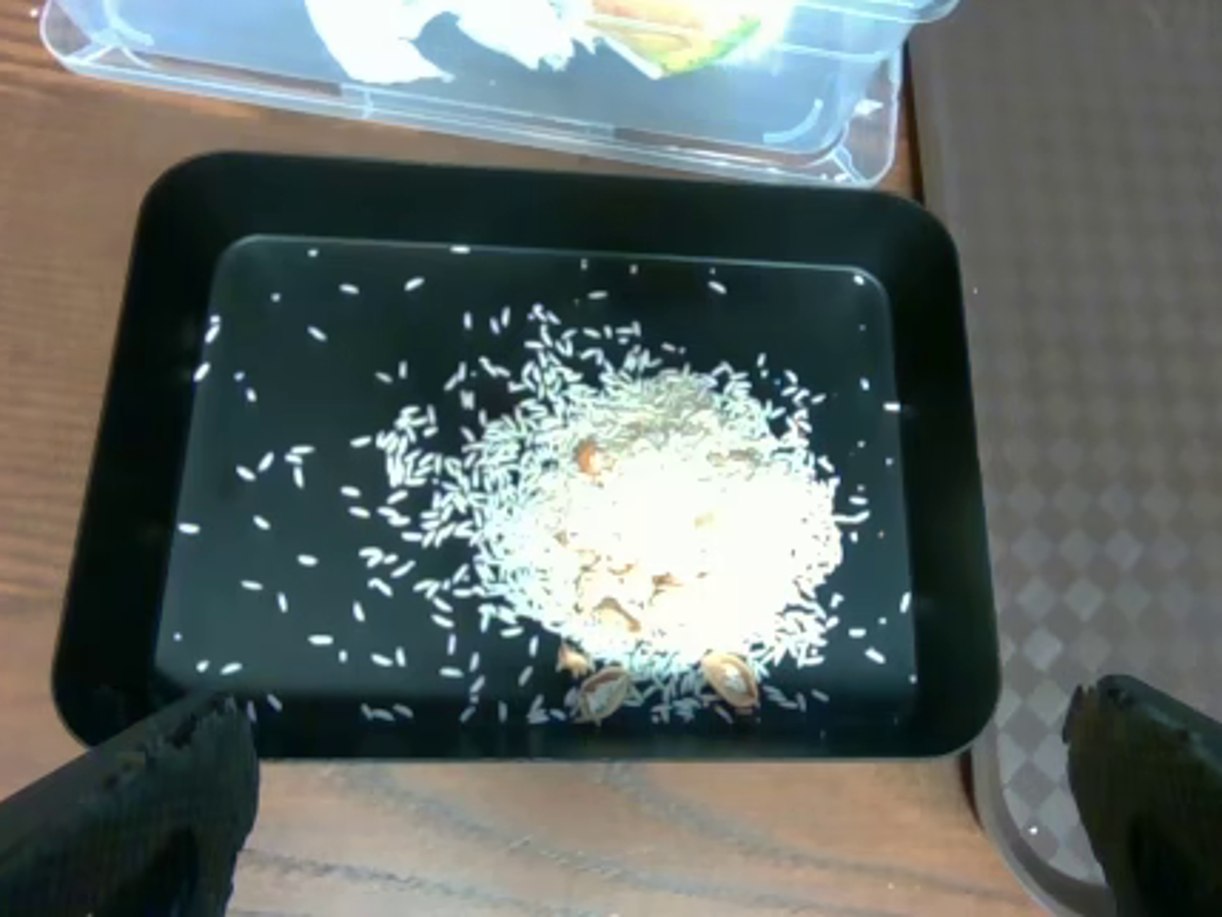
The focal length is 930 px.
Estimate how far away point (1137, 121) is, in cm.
39.2
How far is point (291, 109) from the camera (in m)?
0.347
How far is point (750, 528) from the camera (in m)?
0.320
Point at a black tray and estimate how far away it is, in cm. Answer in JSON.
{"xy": [269, 232], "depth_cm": 33.0}
